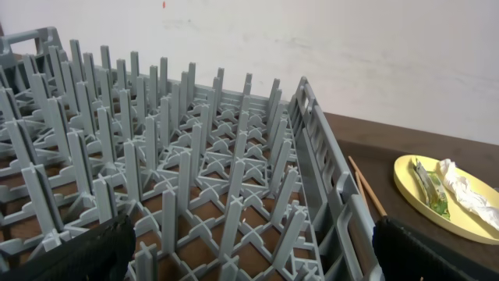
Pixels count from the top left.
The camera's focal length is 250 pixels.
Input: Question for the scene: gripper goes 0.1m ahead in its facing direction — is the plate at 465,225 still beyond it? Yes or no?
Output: yes
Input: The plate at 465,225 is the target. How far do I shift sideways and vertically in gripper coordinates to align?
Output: right: 308mm and down: 195mm
